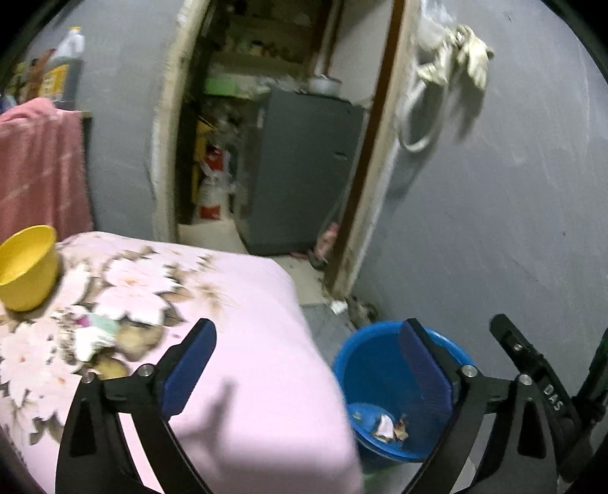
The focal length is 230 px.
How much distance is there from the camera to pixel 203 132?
1209mm

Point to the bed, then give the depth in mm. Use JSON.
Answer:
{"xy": [236, 304], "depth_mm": 231}

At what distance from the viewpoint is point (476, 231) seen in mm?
547

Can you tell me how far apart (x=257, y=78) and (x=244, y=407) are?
202.5 cm

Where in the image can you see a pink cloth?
(41, 163)

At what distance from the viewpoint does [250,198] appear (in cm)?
108.6

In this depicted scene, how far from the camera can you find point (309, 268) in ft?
4.113

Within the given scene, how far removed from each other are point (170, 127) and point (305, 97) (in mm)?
626

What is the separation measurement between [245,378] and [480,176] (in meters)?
0.740

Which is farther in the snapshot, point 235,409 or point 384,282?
point 384,282

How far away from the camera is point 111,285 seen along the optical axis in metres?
0.194

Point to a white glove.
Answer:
(475, 57)

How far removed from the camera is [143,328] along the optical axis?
0.583ft

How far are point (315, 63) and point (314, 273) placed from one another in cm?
160.4

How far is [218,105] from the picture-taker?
1.329 m

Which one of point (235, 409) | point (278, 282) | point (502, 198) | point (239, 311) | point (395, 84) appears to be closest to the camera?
point (235, 409)

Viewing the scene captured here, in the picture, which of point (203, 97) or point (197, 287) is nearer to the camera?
point (197, 287)

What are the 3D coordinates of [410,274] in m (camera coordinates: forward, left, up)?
(0.810, -0.392, -0.070)

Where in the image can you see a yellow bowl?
(27, 266)

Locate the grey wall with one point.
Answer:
(512, 208)

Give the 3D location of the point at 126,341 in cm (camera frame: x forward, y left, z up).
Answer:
(15.9, 16.6, -7.9)

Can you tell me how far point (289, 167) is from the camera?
1.010 meters

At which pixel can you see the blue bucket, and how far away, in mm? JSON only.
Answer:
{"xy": [380, 357], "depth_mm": 426}
